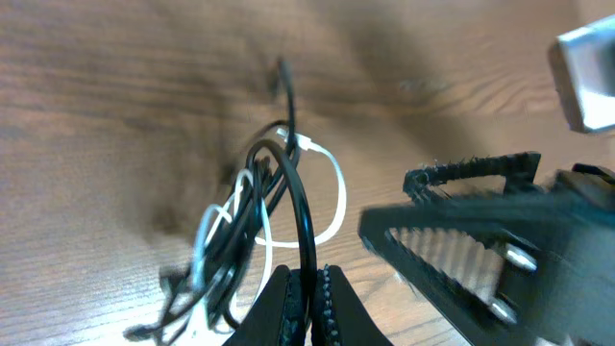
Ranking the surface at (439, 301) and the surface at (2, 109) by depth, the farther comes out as the surface at (2, 109).
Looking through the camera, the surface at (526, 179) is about 17.9 cm away.
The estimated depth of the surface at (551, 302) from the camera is 9.2 cm.
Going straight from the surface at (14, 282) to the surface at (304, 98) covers 27.8 cm.
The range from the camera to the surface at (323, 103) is 34.3 cm.
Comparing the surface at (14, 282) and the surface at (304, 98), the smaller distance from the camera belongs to the surface at (14, 282).
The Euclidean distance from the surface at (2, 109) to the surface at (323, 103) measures 26.6 cm.
